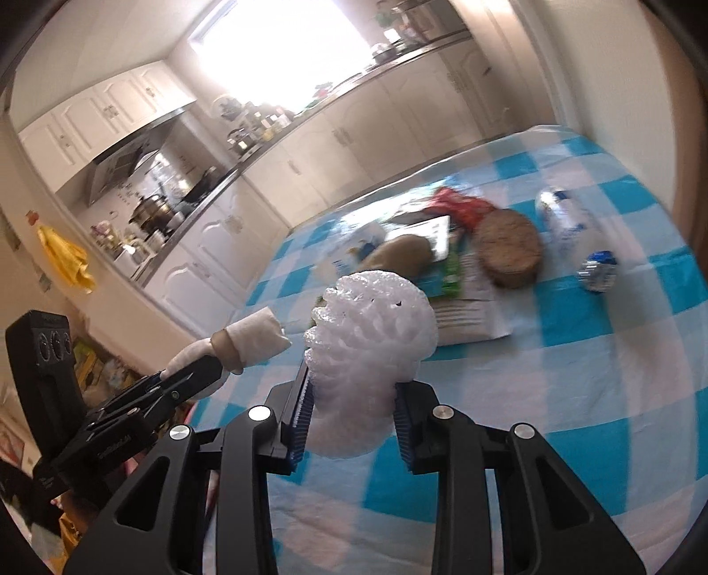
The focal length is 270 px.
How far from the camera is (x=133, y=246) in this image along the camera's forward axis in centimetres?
105.0

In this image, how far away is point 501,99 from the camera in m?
1.122

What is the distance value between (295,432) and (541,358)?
0.506 ft

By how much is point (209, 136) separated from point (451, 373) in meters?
2.652

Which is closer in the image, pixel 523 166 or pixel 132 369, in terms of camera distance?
pixel 523 166

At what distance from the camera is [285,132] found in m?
1.571

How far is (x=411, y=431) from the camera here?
0.238 feet

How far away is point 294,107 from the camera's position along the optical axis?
70.53 inches

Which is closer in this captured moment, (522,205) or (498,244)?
(498,244)

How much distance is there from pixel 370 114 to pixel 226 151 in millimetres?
1414

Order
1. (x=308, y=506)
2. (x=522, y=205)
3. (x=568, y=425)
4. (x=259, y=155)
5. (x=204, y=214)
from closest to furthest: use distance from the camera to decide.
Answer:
(x=568, y=425) < (x=308, y=506) < (x=522, y=205) < (x=204, y=214) < (x=259, y=155)

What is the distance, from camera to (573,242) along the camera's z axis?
0.142 meters

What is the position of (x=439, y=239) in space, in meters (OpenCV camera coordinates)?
(0.073, -0.047, 0.227)

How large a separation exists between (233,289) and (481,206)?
5.323ft

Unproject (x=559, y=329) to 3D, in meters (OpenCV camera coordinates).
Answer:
(0.137, 0.024, 0.145)

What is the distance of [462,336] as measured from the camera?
0.594 feet

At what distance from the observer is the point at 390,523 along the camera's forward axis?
0.407 ft
